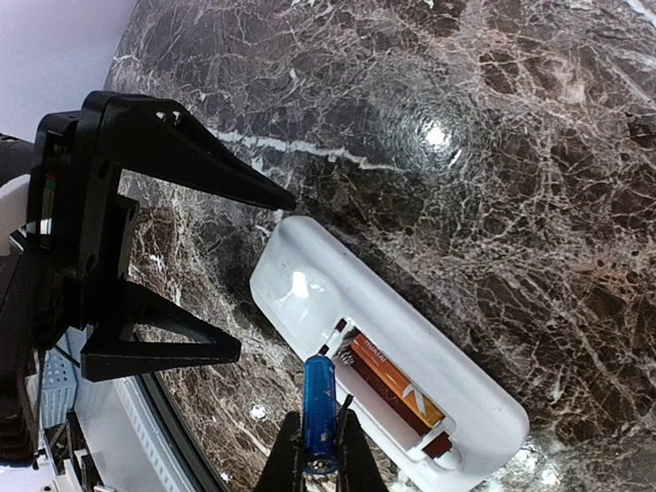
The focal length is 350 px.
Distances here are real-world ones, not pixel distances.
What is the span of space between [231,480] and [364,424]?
153mm

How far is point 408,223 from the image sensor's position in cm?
13.2

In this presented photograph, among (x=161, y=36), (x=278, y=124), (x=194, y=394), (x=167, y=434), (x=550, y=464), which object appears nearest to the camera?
(x=550, y=464)

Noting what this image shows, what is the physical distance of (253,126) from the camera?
0.192 metres

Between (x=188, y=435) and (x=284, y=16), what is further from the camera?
(x=188, y=435)

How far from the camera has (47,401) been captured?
1.662 ft

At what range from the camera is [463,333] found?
0.116 metres

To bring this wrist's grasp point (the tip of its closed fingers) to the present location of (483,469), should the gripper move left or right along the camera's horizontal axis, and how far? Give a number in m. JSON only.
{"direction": "right", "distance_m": 0.053}

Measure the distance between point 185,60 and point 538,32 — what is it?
0.879ft

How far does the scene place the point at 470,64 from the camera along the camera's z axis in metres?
0.113

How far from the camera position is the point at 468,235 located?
11.6cm

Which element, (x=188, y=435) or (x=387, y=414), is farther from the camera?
(x=188, y=435)

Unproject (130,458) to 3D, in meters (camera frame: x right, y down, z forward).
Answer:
(-0.237, 0.267, 0.344)

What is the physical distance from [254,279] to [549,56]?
0.509 feet

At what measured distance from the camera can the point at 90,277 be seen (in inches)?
5.84

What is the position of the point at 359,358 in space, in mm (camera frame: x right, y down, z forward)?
(15, 41, 125)

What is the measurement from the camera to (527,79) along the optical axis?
0.100 m

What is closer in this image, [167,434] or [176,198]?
[176,198]

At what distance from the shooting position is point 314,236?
0.467 feet

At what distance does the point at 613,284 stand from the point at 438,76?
3.91 inches

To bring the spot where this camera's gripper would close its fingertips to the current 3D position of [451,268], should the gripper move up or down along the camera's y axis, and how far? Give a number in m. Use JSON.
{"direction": "up", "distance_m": 0.044}

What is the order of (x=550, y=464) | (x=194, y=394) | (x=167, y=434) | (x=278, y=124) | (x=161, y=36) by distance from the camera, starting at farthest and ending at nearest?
(x=161, y=36)
(x=167, y=434)
(x=194, y=394)
(x=278, y=124)
(x=550, y=464)

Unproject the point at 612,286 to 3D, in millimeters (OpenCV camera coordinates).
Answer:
(93, 12, 83)

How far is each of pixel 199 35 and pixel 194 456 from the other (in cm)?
34.8

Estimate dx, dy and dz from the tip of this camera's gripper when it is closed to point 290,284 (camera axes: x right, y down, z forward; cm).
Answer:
(-1.2, -3.7, 4.9)

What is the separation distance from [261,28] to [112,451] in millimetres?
566

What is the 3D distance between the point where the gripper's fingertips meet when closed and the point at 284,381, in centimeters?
8.3
